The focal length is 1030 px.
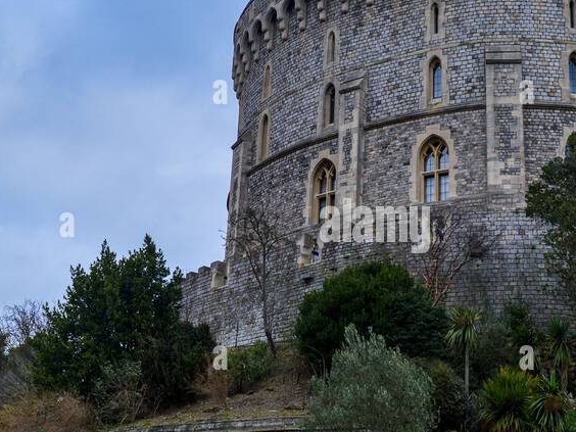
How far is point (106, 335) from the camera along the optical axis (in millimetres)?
30170

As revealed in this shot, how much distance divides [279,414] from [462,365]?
4626mm

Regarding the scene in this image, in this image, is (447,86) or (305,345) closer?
(305,345)

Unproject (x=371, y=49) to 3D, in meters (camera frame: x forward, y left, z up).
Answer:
(36.93, -2.99, 5.94)

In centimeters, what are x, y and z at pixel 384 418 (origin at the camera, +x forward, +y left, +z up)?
(1679, -160, -335)

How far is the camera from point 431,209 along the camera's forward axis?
32231 mm

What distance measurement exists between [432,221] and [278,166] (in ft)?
29.7

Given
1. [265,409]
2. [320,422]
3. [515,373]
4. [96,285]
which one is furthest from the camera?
[96,285]

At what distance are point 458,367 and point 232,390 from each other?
7079 millimetres

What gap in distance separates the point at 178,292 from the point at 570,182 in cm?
1225

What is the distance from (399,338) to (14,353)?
19.4 m

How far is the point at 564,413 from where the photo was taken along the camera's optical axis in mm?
20478

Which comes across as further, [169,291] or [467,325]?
[169,291]

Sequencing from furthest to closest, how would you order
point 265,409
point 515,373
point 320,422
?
point 265,409, point 515,373, point 320,422

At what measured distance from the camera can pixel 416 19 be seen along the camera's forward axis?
36286mm

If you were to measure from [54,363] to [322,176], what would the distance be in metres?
12.0

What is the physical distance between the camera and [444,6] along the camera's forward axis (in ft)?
118

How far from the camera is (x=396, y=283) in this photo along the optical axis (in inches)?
1053

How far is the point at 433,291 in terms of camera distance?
96.4ft

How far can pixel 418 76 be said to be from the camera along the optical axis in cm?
3548

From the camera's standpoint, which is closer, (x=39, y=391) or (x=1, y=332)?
(x=39, y=391)

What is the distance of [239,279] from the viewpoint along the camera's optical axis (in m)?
35.0

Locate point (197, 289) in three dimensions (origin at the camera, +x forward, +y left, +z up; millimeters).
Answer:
(36782, 3194, -2627)
